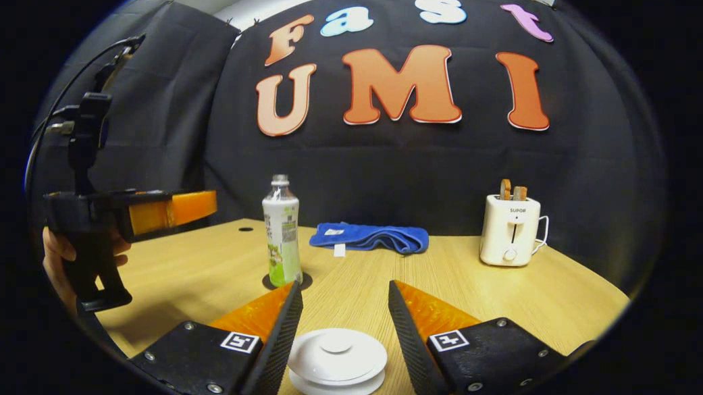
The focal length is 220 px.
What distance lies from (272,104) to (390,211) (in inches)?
24.95

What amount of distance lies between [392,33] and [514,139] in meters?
0.569

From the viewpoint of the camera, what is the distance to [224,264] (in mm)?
396

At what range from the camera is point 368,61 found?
0.567 m

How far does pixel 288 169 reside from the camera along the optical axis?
714 mm

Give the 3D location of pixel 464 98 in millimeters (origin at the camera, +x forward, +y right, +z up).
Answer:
(475, 319, 306)

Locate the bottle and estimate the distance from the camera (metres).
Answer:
(281,231), 0.307 metres

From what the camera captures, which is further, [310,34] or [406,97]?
[310,34]

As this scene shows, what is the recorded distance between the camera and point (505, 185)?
0.395 m

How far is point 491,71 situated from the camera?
1.375ft

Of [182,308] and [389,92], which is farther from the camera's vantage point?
[389,92]

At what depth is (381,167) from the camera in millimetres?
604

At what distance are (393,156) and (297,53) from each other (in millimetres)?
651

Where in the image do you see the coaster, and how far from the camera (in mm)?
(306,279), 360 mm

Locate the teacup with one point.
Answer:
(337, 380)

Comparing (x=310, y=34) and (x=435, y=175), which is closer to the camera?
(x=435, y=175)

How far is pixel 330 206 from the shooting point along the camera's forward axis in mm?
681

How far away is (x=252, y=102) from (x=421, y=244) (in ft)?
2.918

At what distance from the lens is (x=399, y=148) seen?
57.6cm

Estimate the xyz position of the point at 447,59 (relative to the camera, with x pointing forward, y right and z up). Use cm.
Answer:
(47.1, 29.7, 46.5)
